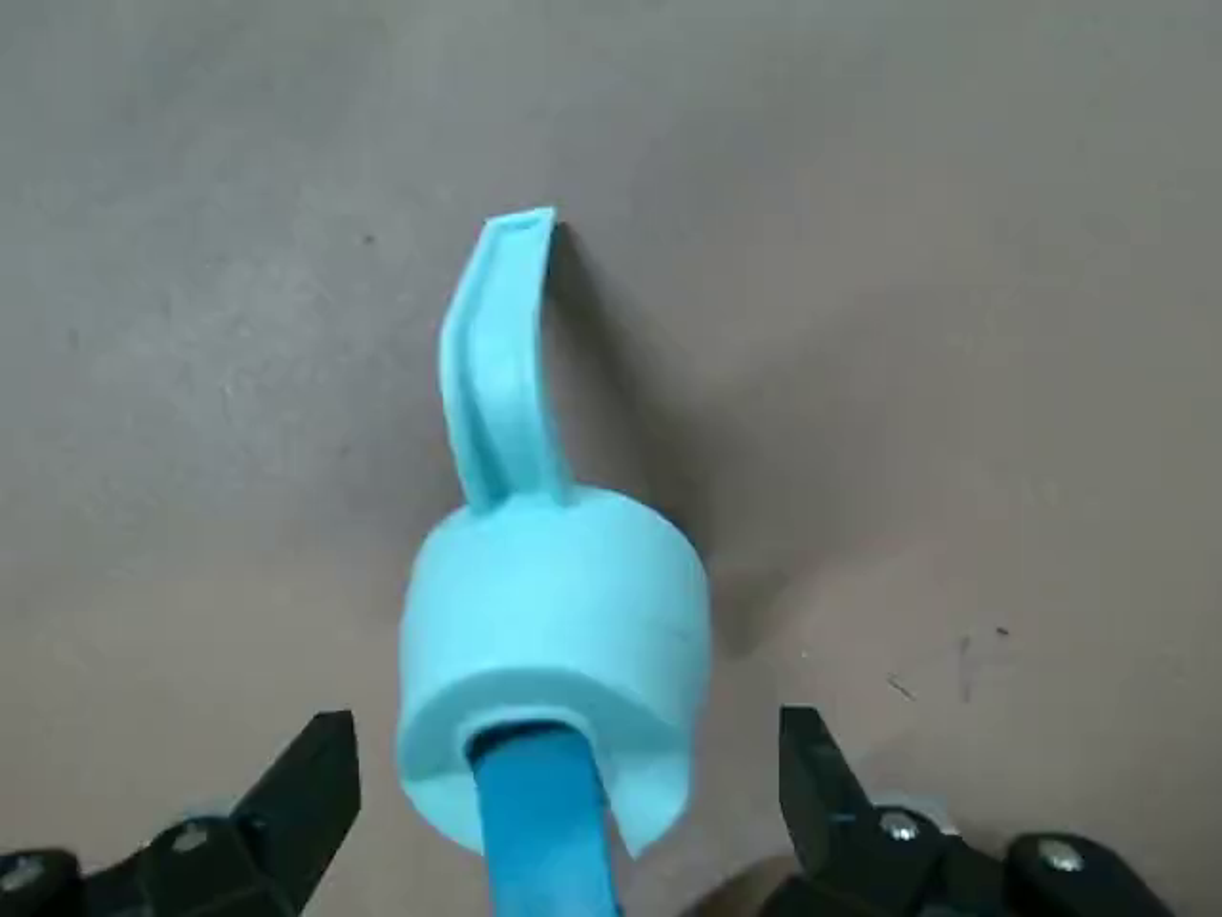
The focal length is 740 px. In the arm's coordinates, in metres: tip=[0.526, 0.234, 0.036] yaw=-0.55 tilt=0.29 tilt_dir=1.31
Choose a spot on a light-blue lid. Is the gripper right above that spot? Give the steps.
Light-blue lid: at (556, 658)
Where the gripper would land: (572, 720)
Gap right in the image ≈ 0.003 m
Gap up in the image ≈ 0.016 m
Image right, in the arm's axes = (cos(yaw), sin(yaw)) = (cos(-0.55), sin(-0.55)) = (0.853, -0.523)
Image up, in the arm's axes = (-sin(yaw), cos(yaw)) = (0.523, 0.853)
Move = gap right * image right + gap up * image up = 0.003 * (0.853, -0.523) + 0.016 * (0.523, 0.853) = (0.011, 0.012) m
Target = tip + move = (0.526, 0.234) + (0.011, 0.012) = (0.537, 0.246) m
Length of the move = sqrt(0.011^2 + 0.012^2) = 0.016 m
Lined up (within 0.02 m)? 0.016 < 0.02, so yes
